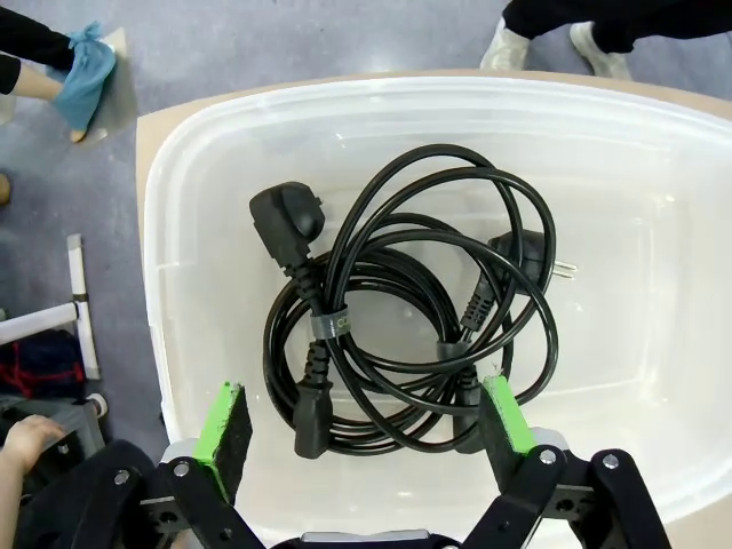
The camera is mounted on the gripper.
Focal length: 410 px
What depth would a depth sensor at the camera report for the spot at pixel (450, 64)? Answer: 1.06m
What depth would a depth sensor at the camera report for the spot at pixel (447, 237)? Answer: 0.21m
What depth would a depth sensor at the camera report for the spot at pixel (669, 269)? Answer: 0.24m
What depth would a depth sensor at the camera report for the spot at pixel (39, 255)? Answer: 1.22m
What depth would a depth sensor at the camera report for the spot at pixel (329, 318)? Answer: 0.21m
What depth would a depth sensor at the camera report for the spot at pixel (260, 301)? Answer: 0.24m
camera to the spot at pixel (501, 512) distance pls Answer: 0.08m
